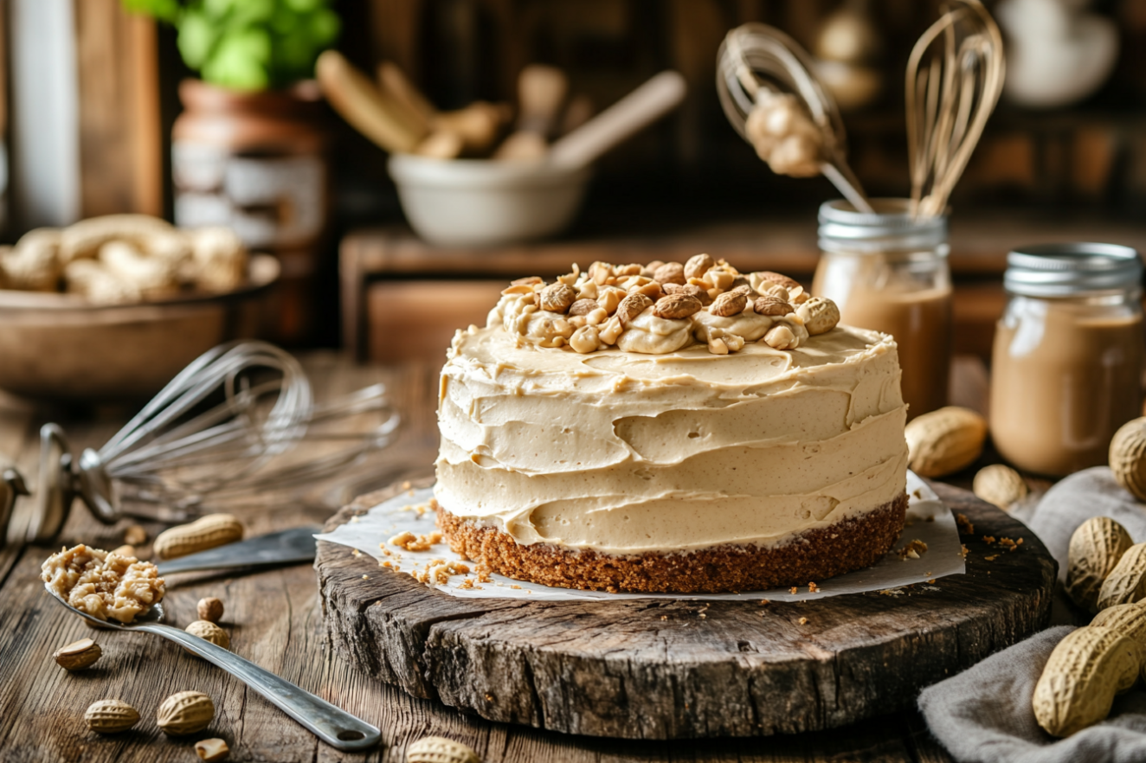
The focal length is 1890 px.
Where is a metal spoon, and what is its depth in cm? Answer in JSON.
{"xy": [258, 681], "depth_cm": 60.9}
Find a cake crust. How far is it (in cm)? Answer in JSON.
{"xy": [685, 566], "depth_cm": 63.2}
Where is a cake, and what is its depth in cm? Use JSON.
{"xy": [668, 433], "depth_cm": 62.4}
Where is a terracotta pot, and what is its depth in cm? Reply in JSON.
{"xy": [258, 180], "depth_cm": 112.2}
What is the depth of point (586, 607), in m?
0.62
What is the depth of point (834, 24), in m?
1.24
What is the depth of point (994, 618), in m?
0.61
